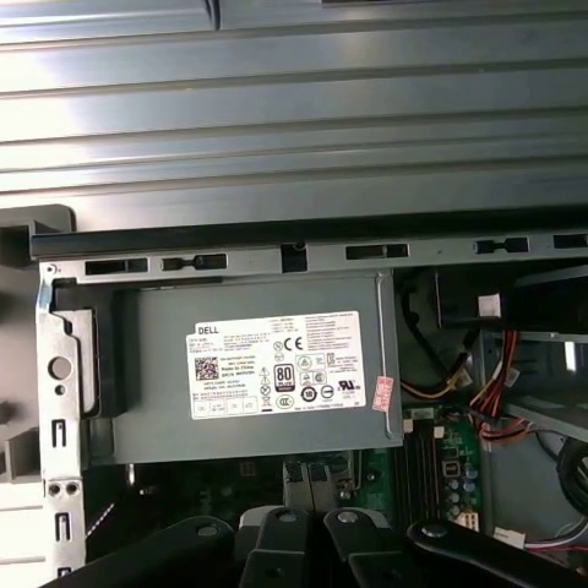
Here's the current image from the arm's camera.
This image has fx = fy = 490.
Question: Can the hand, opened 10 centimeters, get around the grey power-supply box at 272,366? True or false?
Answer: true

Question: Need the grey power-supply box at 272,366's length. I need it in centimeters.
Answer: Maybe 12.1 centimeters.

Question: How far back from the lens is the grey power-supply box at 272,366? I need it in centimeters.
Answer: 21.5 centimeters or so.

